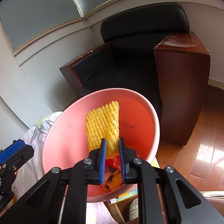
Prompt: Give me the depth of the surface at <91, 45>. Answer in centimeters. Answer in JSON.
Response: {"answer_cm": 120.2}

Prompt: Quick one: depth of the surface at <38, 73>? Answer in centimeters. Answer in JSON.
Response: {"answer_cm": 85.6}

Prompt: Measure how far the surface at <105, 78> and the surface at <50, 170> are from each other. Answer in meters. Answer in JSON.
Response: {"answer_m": 0.661}

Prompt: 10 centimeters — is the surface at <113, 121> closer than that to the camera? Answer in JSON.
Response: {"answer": false}

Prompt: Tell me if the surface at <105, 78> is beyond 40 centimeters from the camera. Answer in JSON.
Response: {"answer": true}

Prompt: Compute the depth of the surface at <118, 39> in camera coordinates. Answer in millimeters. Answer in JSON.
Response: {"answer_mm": 773}

